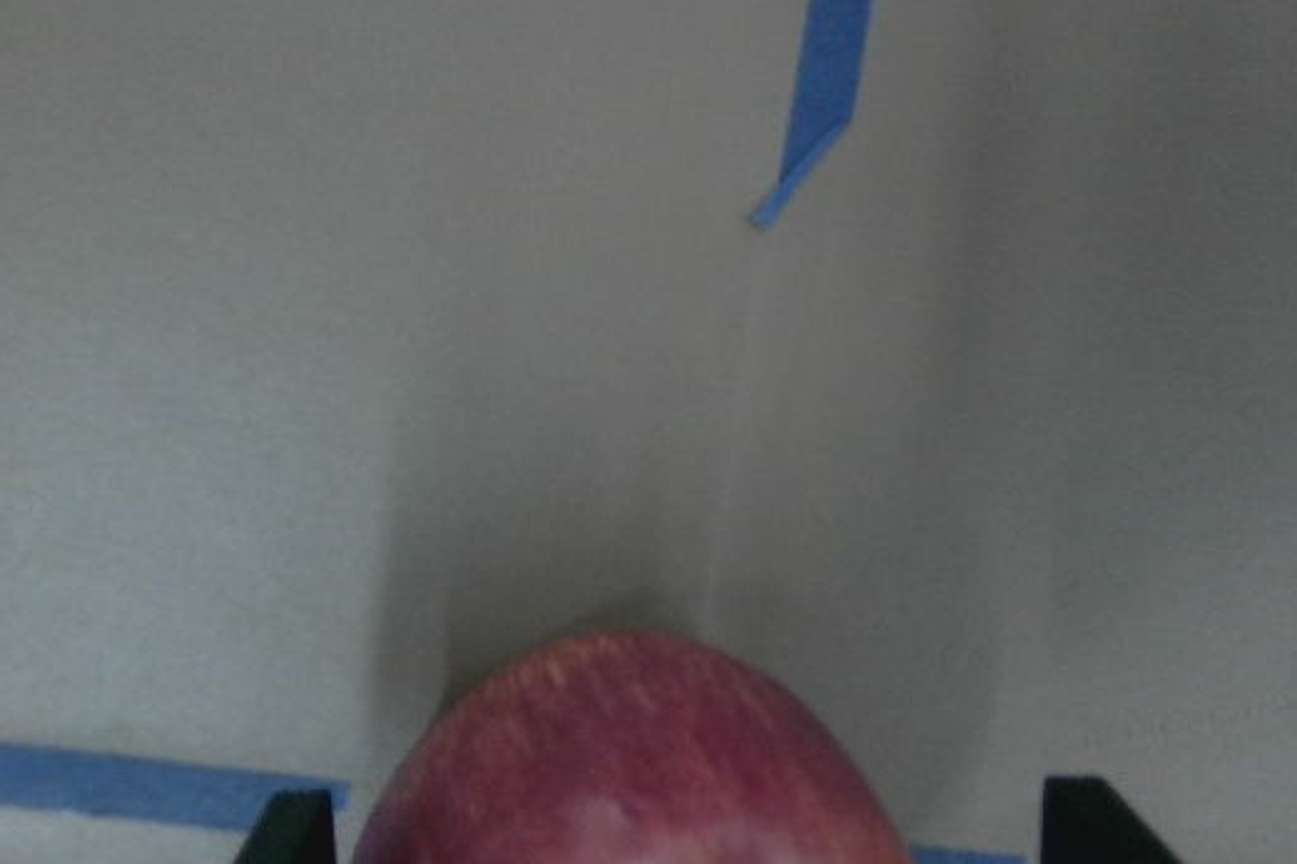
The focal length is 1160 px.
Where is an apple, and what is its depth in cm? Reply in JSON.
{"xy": [626, 815], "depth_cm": 13.2}
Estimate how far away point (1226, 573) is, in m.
0.188
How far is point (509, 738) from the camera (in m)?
0.143
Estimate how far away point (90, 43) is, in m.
0.170
